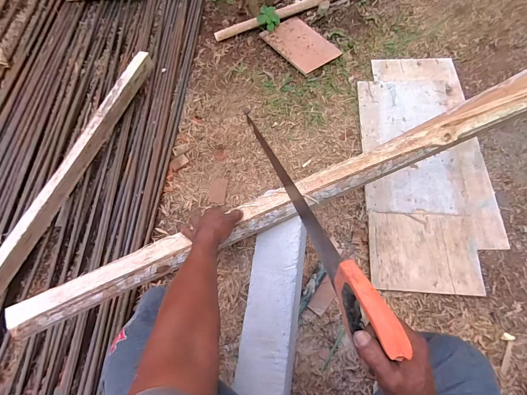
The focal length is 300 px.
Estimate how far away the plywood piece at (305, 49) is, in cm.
121.5
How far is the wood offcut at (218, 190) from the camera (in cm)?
96.9
